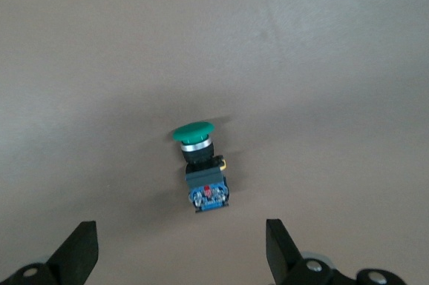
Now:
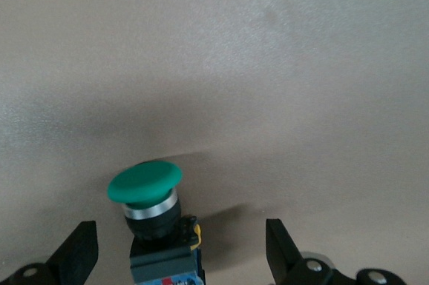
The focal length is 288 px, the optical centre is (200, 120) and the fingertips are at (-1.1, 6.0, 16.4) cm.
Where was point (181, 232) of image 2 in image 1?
[214, 161]
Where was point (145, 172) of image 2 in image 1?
[193, 126]
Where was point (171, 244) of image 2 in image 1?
[209, 166]
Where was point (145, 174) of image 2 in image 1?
[192, 128]
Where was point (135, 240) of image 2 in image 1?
[188, 164]
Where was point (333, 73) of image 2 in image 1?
[304, 66]
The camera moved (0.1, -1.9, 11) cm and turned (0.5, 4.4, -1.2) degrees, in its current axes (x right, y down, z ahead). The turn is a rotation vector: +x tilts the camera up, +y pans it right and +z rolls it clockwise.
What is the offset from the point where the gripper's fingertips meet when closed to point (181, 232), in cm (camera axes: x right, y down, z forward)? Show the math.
In image 1: (214, 161)
Lens distortion: small
With the camera's turn undone = (214, 161) rotated by (-0.5, -4.4, 1.2) degrees = (191, 164)
Parallax in y = 164 - 232 = -68 px
Pixels from centre = 164 - 120 = 44 px
Depth = (focal length * move down - pixels from centre * move ahead) / parallax = (288 * (-1.9) - 44 * 11) / (-68) = (-547.2 - 484) / (-68) = -1031.2 / (-68) = 15.2 cm
Right of the camera = (x - centre x) * depth / focal length = (181 - 200) * 15.2 / 288 = -1.0 cm
Down from the camera = (y - centre y) * depth / focal length = (232 - 120) * 15.2 / 288 = 5.9 cm
Offset = (right, down, depth) - fingertips = (-1.0, 5.9, 15.2) - (-1.1, 6.0, 16.4) = (0.1, -0.1, -1.2) cm
Is that point where the fingertips would close? yes
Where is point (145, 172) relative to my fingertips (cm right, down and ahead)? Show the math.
In image 1: (193, 126)
Lens distortion: small
With the camera's turn undone = (193, 126) rotated by (-0.5, -4.4, 1.2) degrees = (171, 128)
Parallax in y = 128 - 172 = -44 px
Pixels from centre = 128 - 120 = 8 px
Depth = (focal length * move down - pixels from centre * move ahead) / parallax = (288 * (-1.9) - 8 * 11) / (-44) = (-547.2 - 88) / (-44) = -635.2 / (-44) = 14.4 cm
Right of the camera = (x - centre x) * depth / focal length = (145 - 200) * 14.4 / 288 = -2.8 cm
Down from the camera = (y - centre y) * depth / focal length = (172 - 120) * 14.4 / 288 = 2.6 cm
Offset = (right, down, depth) - fingertips = (-2.8, 2.6, 14.4) - (-1.1, 6.0, 16.4) = (-1.7, -3.4, -2.0) cm
Is that point where the fingertips would close? no
